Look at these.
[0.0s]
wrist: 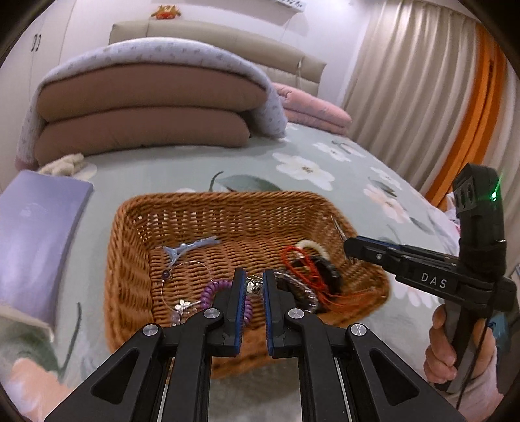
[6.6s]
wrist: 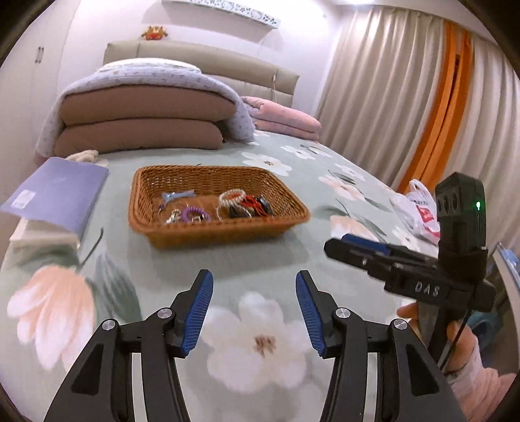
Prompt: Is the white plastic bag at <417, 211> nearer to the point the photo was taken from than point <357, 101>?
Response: Yes.

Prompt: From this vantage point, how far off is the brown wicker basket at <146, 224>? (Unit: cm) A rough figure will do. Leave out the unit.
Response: 22

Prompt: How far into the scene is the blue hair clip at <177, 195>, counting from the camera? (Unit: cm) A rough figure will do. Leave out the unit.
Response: 36

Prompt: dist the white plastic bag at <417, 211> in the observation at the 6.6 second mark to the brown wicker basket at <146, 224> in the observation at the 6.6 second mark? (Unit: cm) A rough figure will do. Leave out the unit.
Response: 96

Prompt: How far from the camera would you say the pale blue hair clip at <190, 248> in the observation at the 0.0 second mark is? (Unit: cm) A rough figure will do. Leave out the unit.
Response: 22

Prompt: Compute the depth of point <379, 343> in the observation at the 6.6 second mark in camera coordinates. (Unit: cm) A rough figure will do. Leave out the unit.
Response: 6

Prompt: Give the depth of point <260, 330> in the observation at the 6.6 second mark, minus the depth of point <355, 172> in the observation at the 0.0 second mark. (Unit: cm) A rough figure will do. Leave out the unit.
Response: -49

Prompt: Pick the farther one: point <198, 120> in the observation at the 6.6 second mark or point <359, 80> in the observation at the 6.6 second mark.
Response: point <359, 80> in the observation at the 6.6 second mark

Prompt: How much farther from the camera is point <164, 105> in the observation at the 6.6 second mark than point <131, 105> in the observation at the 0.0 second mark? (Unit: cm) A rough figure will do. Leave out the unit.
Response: 18

